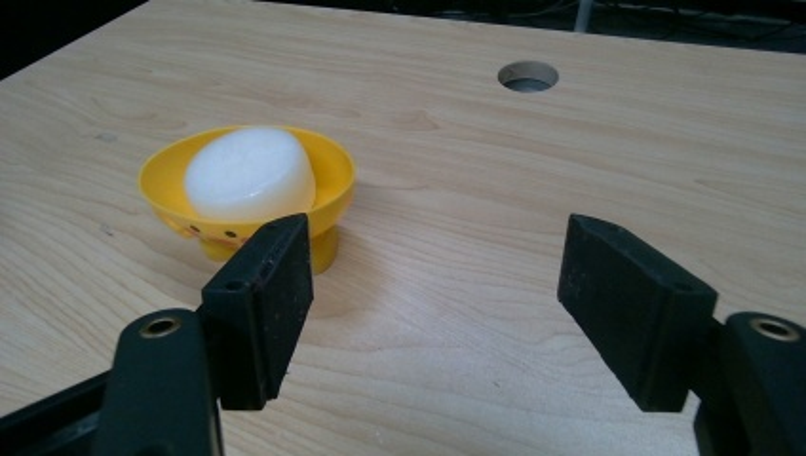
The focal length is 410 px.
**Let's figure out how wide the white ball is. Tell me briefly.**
Measured across, the white ball comes to 64 mm.

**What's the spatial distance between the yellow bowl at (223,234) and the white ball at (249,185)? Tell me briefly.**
Straight-line distance, the yellow bowl at (223,234) to the white ball at (249,185): 27 mm.

